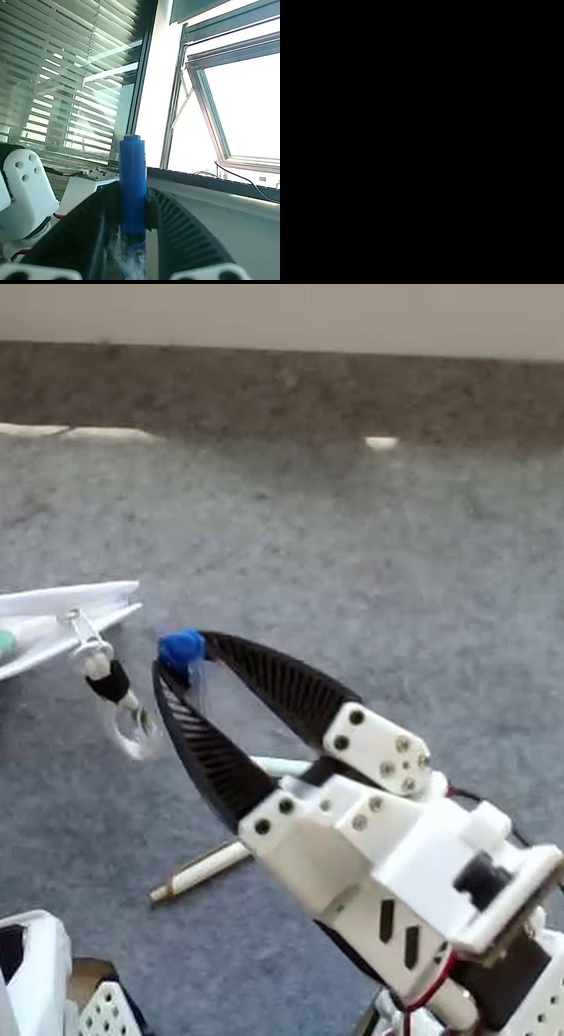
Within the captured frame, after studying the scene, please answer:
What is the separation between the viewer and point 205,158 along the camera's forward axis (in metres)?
1.058

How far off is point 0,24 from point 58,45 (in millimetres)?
141

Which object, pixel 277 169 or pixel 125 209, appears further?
pixel 277 169

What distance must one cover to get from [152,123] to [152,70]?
17.8cm

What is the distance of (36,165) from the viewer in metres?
0.186

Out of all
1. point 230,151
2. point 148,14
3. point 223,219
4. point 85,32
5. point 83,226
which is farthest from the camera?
point 230,151

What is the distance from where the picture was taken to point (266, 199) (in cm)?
45.4

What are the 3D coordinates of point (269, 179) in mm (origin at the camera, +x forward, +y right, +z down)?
(941, 470, 145)

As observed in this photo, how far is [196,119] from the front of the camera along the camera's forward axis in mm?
1024

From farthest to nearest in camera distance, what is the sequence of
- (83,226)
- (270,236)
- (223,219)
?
1. (223,219)
2. (270,236)
3. (83,226)

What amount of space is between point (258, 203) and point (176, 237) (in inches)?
16.48

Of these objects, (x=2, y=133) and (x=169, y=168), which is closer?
(x=2, y=133)

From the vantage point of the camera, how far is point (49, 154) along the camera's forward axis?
706mm

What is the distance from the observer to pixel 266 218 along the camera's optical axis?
0.470 meters

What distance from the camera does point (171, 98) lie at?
3.064 feet

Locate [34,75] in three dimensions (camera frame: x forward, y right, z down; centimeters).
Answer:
(67.9, -26.6, -16.3)

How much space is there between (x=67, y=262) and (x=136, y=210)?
46 millimetres

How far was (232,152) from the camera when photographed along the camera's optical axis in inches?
42.00

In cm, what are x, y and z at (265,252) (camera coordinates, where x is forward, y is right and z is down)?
(46.4, 22.4, 20.2)

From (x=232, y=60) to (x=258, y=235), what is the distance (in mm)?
577

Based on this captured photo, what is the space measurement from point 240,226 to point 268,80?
513 mm

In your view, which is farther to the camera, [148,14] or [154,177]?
[148,14]

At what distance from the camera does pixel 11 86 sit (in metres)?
0.646
